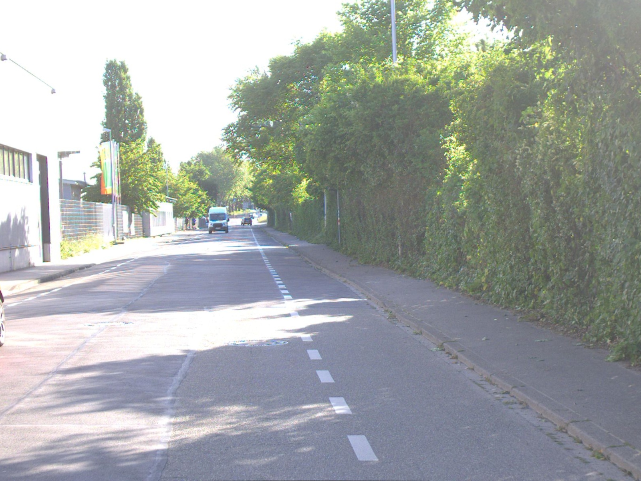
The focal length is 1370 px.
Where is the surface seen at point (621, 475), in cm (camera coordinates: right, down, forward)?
(181, 140, 827)

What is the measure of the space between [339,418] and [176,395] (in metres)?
1.86

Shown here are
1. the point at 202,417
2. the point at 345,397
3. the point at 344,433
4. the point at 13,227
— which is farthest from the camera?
the point at 13,227

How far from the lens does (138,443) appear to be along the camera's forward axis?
9.17 metres

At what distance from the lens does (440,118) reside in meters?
31.0

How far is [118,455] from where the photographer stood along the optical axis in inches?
341

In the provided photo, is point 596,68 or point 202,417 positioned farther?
point 596,68

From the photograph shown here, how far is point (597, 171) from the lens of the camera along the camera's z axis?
14729 mm

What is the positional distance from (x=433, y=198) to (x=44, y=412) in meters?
21.5

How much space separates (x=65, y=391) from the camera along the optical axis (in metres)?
11.9

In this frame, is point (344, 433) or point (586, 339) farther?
point (586, 339)

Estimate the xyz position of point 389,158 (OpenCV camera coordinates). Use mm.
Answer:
(1660, -1958, 33170)

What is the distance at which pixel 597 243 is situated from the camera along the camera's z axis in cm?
1557

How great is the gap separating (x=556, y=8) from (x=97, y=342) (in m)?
6.82

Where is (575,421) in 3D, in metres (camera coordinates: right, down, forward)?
(1.85, 1.31, 9.99)

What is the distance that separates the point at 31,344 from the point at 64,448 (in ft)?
26.3

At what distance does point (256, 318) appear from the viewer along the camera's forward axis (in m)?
20.1

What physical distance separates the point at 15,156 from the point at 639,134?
36.3m

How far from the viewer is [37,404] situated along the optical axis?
10.9 metres

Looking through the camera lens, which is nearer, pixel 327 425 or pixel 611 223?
pixel 327 425

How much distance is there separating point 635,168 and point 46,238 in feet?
132

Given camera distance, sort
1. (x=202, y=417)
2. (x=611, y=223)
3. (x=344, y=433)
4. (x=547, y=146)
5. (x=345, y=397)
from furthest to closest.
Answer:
(x=547, y=146)
(x=611, y=223)
(x=345, y=397)
(x=202, y=417)
(x=344, y=433)

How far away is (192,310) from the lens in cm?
2165
